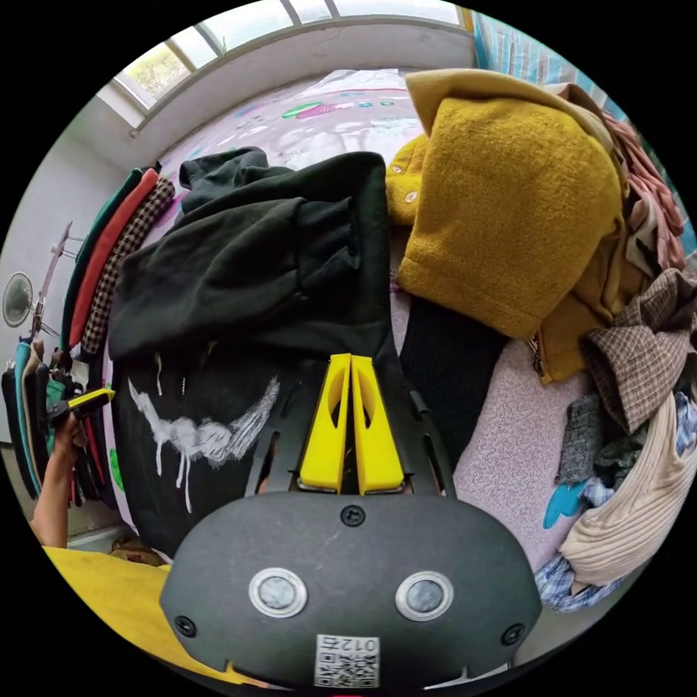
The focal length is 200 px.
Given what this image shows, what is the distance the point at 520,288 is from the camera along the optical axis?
141 mm

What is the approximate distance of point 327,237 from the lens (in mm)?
194

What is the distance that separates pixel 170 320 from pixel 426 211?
0.341 m

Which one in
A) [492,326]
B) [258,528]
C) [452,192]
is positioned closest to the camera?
[258,528]

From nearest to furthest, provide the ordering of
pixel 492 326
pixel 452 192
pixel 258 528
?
pixel 258 528
pixel 452 192
pixel 492 326

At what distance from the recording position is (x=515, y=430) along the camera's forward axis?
6.76 inches

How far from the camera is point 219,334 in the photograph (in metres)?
0.213

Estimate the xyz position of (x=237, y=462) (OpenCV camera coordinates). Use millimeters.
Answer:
(-139, 141, 208)

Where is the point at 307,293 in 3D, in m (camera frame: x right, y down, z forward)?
(-0.042, -0.057, 0.204)

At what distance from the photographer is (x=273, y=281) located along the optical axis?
205mm

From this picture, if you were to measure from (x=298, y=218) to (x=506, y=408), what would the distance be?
12.19 inches

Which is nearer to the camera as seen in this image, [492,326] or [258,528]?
[258,528]

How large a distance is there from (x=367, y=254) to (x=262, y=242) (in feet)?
0.376

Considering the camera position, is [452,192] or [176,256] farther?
[176,256]

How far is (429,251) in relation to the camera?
6.74 inches

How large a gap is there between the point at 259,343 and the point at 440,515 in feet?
0.724

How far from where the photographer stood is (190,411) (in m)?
0.240

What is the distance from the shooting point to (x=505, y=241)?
127 millimetres

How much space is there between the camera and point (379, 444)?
67 millimetres

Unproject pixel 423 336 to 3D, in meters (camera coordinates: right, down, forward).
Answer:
(0.078, -0.013, 0.204)

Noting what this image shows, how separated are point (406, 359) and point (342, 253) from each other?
0.410ft
